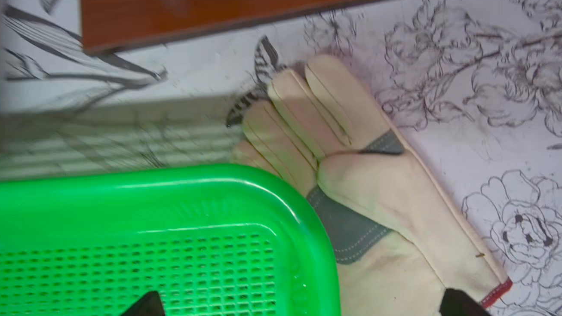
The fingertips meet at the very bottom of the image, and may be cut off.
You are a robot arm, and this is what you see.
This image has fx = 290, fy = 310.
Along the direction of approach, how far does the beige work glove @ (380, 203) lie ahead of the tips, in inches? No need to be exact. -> About 5 inches along the axis.
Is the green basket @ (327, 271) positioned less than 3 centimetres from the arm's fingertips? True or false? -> False.
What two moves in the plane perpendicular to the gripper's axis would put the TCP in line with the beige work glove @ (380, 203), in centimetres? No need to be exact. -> Go 6 centimetres to the right and 6 centimetres down.
